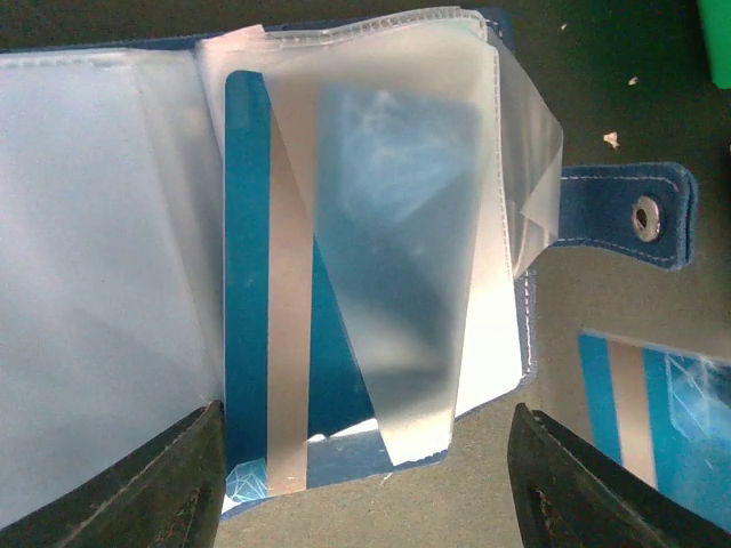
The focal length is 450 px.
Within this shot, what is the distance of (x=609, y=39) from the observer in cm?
12.7

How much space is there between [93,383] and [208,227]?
0.116 ft

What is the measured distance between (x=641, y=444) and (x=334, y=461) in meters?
0.081

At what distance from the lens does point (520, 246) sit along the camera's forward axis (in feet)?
0.367

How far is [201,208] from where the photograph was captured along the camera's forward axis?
8.2 centimetres

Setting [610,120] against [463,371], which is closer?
[463,371]

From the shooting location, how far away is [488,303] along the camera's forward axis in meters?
0.110

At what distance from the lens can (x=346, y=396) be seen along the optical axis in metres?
0.098

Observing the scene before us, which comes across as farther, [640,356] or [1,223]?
[640,356]

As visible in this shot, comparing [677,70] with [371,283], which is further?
[677,70]

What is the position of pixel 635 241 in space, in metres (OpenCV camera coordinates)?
(0.060, -0.008, 0.098)

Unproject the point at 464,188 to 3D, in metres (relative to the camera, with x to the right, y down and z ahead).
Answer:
(0.022, -0.020, 0.100)

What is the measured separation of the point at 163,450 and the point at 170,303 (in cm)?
2.6

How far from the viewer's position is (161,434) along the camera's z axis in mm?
76

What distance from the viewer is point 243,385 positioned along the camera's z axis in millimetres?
89

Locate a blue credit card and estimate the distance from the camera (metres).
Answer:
(257, 285), 0.087 metres

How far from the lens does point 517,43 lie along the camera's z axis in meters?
0.115

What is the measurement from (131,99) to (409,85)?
5.1 centimetres
